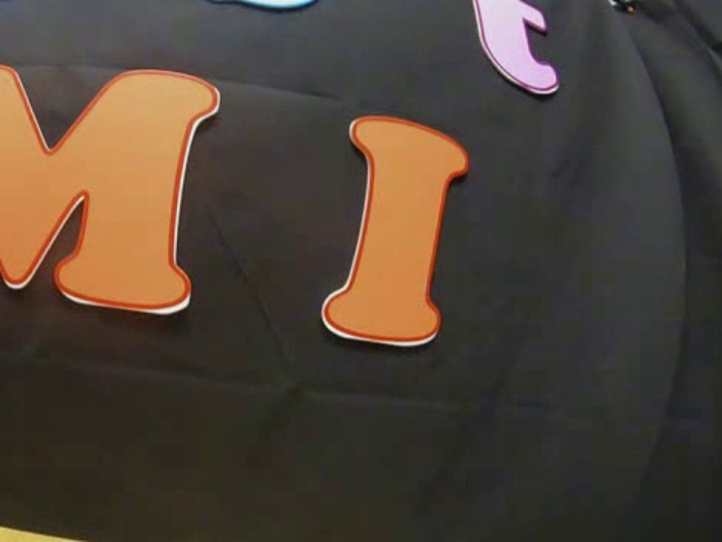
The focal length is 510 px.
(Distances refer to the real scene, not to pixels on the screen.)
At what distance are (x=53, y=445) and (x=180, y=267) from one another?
286mm

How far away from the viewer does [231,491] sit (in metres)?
0.542

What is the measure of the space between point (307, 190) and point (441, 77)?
0.949 ft

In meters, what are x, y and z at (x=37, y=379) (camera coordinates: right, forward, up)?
(-0.348, 0.444, -0.132)

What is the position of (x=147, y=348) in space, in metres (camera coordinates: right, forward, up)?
(-0.227, 0.488, -0.094)

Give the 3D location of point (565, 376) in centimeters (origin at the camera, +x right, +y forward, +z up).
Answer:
(33.1, 70.9, -15.8)

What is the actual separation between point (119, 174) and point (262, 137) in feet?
0.543

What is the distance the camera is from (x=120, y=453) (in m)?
0.486

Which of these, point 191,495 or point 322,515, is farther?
point 322,515

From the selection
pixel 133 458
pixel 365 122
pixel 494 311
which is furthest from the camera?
pixel 494 311

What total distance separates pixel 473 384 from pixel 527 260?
203mm

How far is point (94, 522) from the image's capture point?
48.1cm

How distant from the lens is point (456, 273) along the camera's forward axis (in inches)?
24.76

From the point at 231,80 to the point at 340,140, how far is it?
14.7cm

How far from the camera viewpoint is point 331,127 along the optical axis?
571mm

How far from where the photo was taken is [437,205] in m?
0.618

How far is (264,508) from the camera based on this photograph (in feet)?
1.837

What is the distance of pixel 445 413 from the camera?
2.073 feet

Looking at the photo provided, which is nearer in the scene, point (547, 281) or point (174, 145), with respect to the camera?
point (174, 145)

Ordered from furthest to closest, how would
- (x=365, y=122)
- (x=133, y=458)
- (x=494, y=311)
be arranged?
(x=494, y=311), (x=365, y=122), (x=133, y=458)

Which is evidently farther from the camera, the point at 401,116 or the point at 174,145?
the point at 401,116

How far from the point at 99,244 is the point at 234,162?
179 mm

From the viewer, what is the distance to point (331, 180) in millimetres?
565
